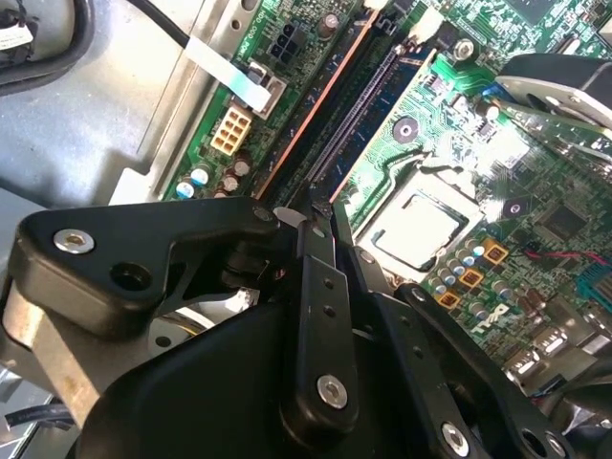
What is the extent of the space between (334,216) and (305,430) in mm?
94

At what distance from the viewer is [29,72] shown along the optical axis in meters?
0.158

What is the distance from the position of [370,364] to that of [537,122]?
4.56 inches

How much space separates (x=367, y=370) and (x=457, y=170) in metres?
0.131

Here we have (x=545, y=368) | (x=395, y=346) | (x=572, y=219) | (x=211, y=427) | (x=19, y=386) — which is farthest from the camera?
(x=545, y=368)

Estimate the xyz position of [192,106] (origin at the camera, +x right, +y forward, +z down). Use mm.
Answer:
(-52, 174, -57)

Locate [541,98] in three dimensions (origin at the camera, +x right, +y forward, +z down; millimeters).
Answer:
(80, 127, -44)

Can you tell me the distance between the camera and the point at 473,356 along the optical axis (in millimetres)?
97

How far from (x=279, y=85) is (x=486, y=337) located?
0.652 ft

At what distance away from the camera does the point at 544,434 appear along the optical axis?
0.254 feet

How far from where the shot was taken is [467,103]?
0.168 m

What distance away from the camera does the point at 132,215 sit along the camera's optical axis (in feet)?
0.281

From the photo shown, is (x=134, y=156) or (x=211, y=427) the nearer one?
(x=211, y=427)

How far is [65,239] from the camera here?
71 millimetres

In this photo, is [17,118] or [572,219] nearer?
[17,118]

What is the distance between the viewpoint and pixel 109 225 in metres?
0.080

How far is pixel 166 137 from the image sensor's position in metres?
0.182

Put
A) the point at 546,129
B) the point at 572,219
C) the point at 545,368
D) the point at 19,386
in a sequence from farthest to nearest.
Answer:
1. the point at 545,368
2. the point at 572,219
3. the point at 19,386
4. the point at 546,129

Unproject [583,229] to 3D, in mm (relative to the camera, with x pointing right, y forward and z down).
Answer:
(152, 204, 1)

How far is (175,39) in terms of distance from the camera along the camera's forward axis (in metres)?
0.143

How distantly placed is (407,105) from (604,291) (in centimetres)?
15.4

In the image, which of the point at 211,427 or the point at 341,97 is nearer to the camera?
the point at 211,427
